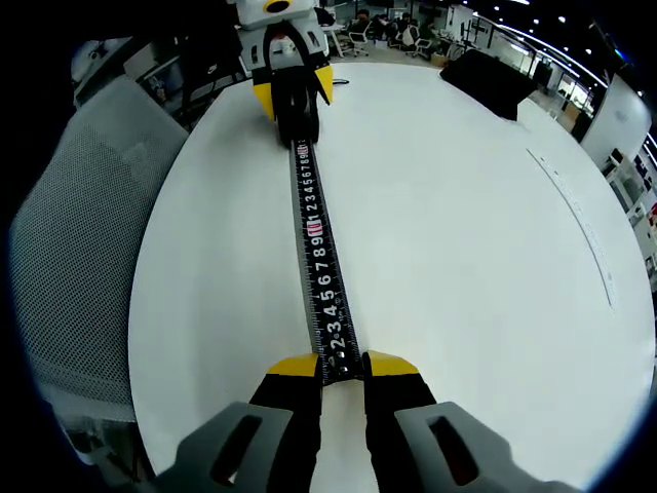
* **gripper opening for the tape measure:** 2.6cm
